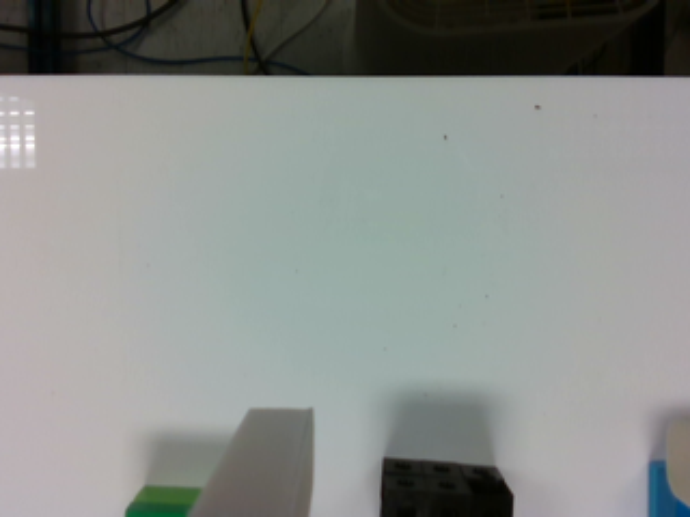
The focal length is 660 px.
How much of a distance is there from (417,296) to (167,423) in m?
0.140

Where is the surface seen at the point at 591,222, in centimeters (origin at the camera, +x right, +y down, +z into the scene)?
(12.0, -1.7, 32.5)

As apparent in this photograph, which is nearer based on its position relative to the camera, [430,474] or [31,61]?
[430,474]

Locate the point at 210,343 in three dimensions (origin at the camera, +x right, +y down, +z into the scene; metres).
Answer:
(-0.068, 0.043, 0.328)

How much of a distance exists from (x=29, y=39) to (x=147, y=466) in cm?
114.9

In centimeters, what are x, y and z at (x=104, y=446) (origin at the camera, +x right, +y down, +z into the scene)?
(-12.0, 9.5, 33.1)

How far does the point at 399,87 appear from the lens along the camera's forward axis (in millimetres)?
322

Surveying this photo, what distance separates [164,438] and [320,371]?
0.277 feet

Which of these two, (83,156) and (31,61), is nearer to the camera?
(83,156)

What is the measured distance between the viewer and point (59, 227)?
32.4 centimetres

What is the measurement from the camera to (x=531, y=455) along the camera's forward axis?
333 millimetres

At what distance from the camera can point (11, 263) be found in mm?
325

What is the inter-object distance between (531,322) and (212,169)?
0.174m

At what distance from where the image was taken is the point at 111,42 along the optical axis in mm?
1238

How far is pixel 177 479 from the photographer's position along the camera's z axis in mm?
333

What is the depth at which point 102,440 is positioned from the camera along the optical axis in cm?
33.1

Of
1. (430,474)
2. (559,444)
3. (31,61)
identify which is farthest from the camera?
(31,61)

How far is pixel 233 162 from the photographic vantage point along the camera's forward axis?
323mm

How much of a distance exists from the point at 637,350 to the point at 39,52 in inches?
48.37

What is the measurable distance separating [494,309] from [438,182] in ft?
0.225

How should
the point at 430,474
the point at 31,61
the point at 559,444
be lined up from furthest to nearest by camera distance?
the point at 31,61
the point at 559,444
the point at 430,474

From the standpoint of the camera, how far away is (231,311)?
1.073 ft

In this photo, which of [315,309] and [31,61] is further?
[31,61]
